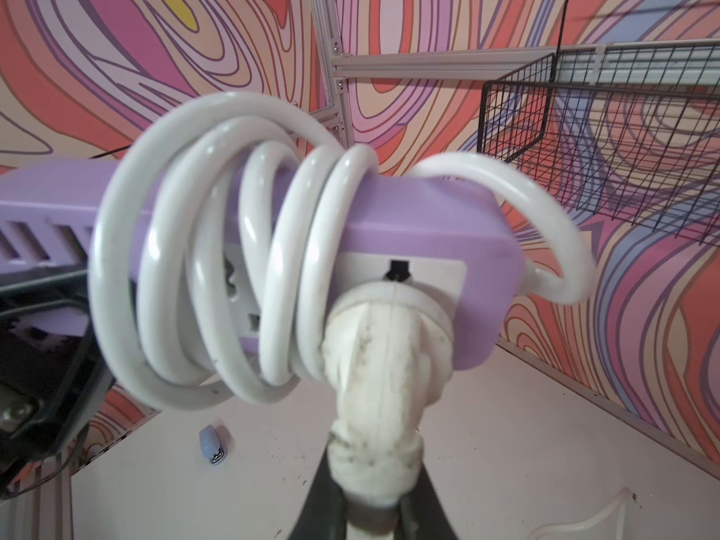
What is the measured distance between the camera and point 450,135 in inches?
20.83

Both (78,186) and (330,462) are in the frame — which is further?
(78,186)

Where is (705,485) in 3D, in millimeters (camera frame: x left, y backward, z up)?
(-467, -396, -271)

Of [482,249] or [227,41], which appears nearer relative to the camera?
[482,249]

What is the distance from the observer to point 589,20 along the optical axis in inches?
13.32

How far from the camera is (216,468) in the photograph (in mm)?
503

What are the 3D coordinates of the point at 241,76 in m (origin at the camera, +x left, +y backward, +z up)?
(0.207, -0.536, 0.318)

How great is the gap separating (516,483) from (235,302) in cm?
50.7

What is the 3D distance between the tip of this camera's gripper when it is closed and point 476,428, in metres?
0.474

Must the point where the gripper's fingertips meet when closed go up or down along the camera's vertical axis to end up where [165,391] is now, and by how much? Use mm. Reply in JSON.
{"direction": "up", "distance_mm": 21}

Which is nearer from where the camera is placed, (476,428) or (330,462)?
(330,462)

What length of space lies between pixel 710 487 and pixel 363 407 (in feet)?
2.063

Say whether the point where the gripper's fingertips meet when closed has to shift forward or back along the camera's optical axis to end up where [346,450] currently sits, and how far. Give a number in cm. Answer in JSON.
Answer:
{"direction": "back", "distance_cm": 3.4}

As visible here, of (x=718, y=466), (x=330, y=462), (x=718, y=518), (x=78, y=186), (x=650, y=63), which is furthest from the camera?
(x=718, y=466)

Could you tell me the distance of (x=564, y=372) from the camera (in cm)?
57.0

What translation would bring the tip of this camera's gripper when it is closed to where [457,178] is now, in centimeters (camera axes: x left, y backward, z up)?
(-2.9, -0.1, 7.8)

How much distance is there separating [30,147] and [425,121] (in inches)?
22.90

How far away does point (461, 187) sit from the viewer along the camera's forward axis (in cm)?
9.4

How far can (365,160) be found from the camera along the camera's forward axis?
0.087 meters

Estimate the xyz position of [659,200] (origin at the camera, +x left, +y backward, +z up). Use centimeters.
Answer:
(-36.6, -35.9, 7.8)

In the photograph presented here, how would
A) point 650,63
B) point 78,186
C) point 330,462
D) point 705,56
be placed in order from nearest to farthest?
point 330,462, point 78,186, point 705,56, point 650,63

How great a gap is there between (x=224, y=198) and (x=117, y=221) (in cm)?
2.2

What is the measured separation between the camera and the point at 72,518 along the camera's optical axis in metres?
0.483

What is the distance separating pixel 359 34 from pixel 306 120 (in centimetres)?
58.3

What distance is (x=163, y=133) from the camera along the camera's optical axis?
0.232 ft

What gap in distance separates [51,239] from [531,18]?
1.663 ft

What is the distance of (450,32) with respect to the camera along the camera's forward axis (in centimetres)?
44.9
